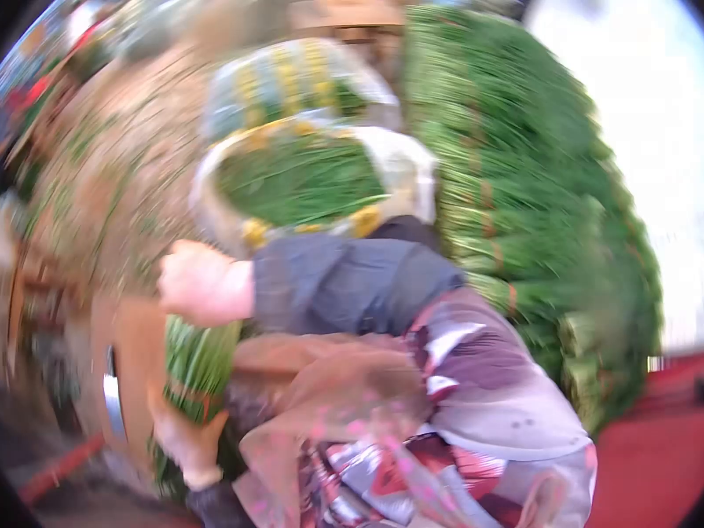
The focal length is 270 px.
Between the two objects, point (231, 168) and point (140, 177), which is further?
point (140, 177)

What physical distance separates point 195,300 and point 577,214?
97.4cm

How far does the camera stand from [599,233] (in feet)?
1.959

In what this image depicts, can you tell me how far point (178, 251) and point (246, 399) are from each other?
296 millimetres

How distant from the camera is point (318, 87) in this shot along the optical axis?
0.722 metres

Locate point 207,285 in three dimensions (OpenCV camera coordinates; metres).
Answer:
(-0.135, 0.020, 0.227)

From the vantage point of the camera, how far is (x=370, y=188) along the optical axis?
2.100ft

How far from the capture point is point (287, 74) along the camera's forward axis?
685mm

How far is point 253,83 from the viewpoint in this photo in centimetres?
65.8

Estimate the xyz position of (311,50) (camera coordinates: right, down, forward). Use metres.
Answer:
(-0.142, -0.719, 0.695)

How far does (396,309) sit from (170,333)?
29.8cm

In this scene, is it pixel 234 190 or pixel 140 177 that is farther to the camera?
pixel 140 177

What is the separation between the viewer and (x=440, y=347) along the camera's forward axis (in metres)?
0.200

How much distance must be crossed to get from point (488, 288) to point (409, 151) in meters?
0.358

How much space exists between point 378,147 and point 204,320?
47.3 cm

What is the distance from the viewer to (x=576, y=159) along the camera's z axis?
69.6 cm

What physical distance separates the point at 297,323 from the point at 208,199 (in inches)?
21.35

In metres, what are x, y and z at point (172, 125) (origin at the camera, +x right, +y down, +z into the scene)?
(-0.821, -0.626, 0.911)

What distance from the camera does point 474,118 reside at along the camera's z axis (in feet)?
2.189

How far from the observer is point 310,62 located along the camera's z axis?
0.695 meters
